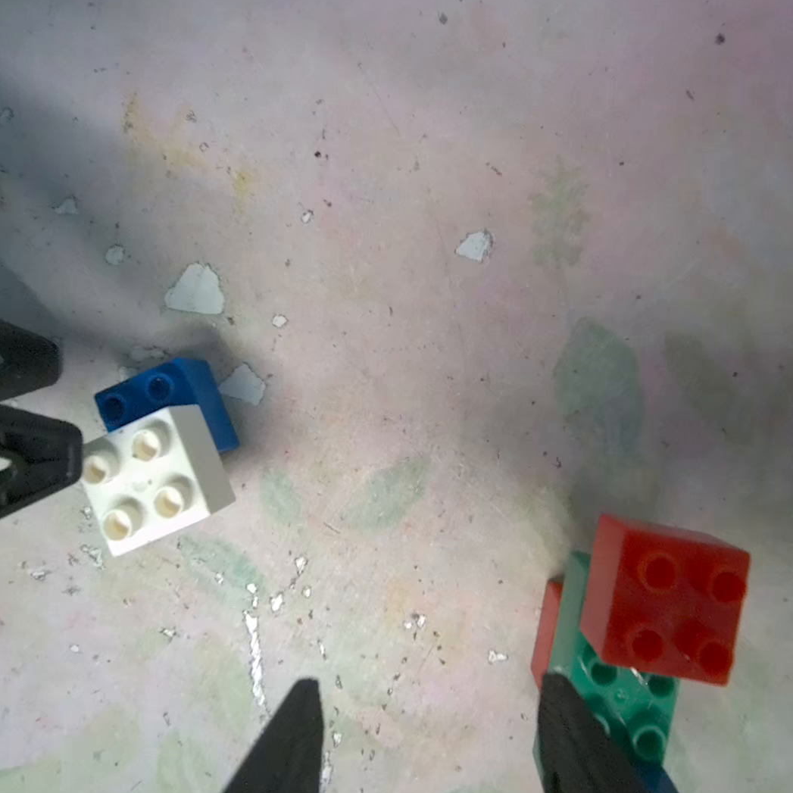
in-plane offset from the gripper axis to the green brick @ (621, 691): Right: 5.7cm, then down: 4.5cm.
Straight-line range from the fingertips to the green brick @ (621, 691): 8.1cm.
